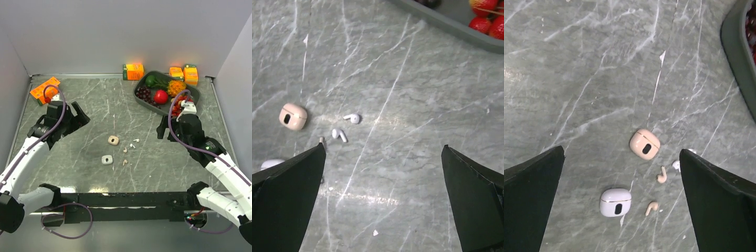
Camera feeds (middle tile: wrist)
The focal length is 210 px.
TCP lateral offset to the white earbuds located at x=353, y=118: 5.9 cm to the left.
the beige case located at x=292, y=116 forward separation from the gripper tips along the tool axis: 16.9 cm.
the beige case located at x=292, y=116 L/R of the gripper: Left.
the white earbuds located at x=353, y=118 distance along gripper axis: 15.4 cm.
